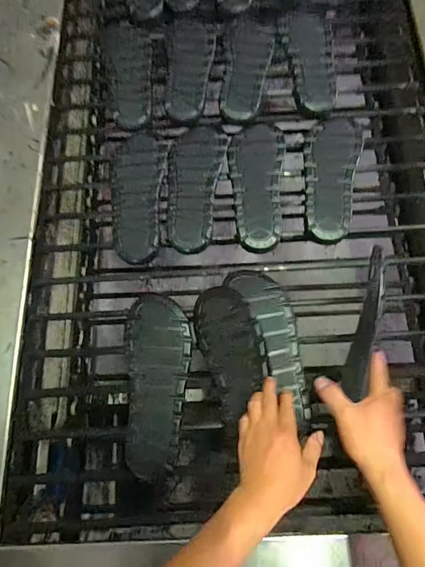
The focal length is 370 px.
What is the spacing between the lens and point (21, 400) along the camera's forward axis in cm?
63.9

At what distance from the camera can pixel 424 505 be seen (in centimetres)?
39.5

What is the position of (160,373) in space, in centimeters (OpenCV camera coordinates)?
(-8.3, 14.5, 62.2)

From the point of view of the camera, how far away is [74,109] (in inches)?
40.17

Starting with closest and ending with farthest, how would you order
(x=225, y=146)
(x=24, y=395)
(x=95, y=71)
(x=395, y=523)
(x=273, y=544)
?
(x=395, y=523) < (x=273, y=544) < (x=24, y=395) < (x=225, y=146) < (x=95, y=71)

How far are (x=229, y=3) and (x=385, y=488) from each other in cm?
96.4

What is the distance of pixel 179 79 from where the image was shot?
2.517 feet

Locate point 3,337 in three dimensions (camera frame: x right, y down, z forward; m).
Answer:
(-0.343, 0.087, 0.639)

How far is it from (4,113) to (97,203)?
30.9 centimetres

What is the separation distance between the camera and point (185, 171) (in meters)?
0.714

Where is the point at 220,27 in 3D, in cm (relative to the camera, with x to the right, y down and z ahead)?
(1.8, -57.0, 80.6)

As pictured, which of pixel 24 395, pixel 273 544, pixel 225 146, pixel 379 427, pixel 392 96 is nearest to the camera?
pixel 379 427

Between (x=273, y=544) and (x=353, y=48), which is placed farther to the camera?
(x=353, y=48)

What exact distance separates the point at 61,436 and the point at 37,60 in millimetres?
808

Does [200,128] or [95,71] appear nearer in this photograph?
[200,128]

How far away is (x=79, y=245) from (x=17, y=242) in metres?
0.287

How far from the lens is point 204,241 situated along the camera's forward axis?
26.63 inches

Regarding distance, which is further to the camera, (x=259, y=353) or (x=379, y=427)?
(x=259, y=353)

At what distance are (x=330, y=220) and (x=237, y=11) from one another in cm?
54.5

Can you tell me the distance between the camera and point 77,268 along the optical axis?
3.106 feet

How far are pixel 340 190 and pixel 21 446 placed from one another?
2.319 ft

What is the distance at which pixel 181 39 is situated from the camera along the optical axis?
79.7cm

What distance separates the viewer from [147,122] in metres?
0.735
